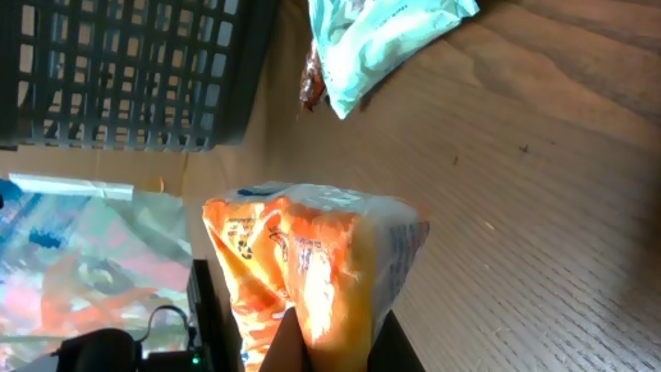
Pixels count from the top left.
Measured in 3D, the distance from the surface at [174, 297] to the packet at [306, 267] is 1.131 m.
The distance between the camera and the packet at [306, 267] comes out to 0.078 m.
The surface at [650, 274] appears at a camera distance of 0.126 m.
Of the surface at [584, 320] and the surface at [67, 67], the camera is farther from the surface at [67, 67].
The Euclidean distance from the surface at [650, 274] to the surface at [67, 67] measures 0.490 m.
Taking depth into account, the surface at [477, 278] and the surface at [179, 8] are 0.411 m apart.
The surface at [23, 95] is at a depth of 0.418 m.
